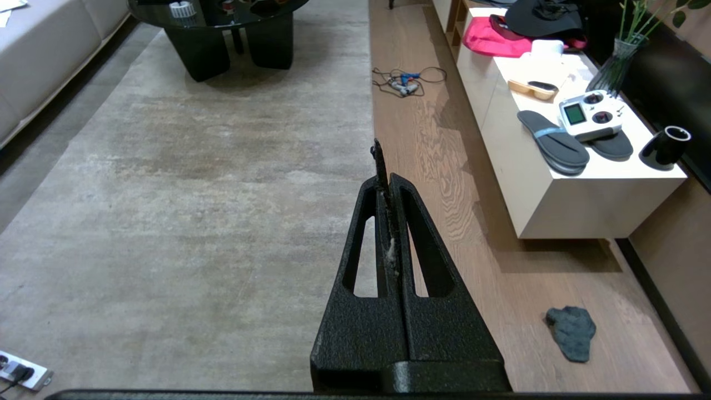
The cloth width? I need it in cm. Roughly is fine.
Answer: Approx. 13 centimeters
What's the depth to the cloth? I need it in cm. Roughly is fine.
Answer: Approx. 108 centimeters
